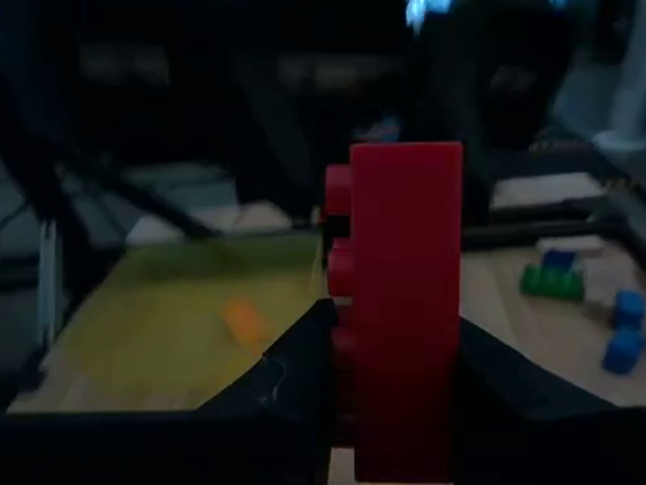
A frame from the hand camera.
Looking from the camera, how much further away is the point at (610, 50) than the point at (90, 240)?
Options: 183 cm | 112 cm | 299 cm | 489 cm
299 cm
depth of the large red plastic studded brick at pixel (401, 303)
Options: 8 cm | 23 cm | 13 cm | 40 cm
8 cm
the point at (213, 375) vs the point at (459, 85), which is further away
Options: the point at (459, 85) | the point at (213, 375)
the point at (213, 375)
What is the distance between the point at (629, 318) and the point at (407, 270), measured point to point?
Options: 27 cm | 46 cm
46 cm
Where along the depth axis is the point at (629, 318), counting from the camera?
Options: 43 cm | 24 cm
43 cm
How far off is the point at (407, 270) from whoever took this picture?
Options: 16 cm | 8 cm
8 cm
